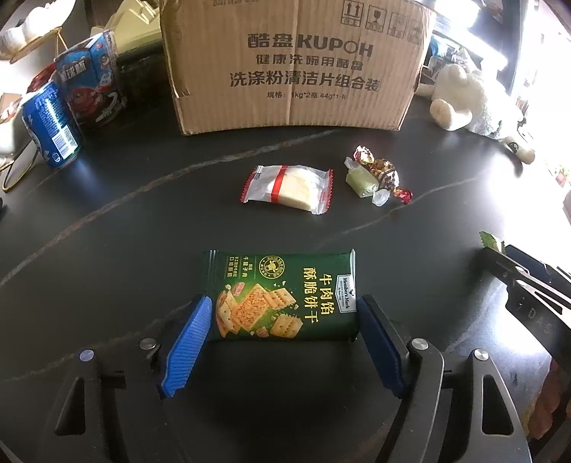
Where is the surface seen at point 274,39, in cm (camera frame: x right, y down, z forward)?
(-0.8, -14.7, 13.3)

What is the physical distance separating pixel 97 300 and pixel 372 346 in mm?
167

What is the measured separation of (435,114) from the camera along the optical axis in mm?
251

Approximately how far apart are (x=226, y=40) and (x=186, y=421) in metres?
0.249

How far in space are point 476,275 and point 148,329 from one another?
0.238m

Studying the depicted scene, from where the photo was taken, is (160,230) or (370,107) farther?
(370,107)

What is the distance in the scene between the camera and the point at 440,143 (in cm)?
23.6

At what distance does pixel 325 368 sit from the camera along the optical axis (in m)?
0.107

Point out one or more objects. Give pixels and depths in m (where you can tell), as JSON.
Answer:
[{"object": "clear red-edged wafer packet", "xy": [288, 188]}, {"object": "blue-red snack carton", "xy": [92, 83]}, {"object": "blue can", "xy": [52, 129]}, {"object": "dark green cracker packet", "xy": [282, 296], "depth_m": 0.115}, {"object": "pale green candy", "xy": [360, 182], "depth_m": 0.168}, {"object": "cardboard box", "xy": [298, 59], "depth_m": 0.151}]

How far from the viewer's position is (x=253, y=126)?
204mm

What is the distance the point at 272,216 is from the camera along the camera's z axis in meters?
0.158

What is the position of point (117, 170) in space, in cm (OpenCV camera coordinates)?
(-16.3, -6.1, 18.0)

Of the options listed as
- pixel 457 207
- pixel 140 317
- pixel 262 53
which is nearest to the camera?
pixel 140 317

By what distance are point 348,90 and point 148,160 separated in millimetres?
196

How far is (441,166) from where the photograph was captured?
20.8 centimetres

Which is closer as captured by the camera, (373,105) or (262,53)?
(262,53)

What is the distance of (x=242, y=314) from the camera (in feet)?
0.362

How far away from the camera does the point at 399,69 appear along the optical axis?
158 millimetres
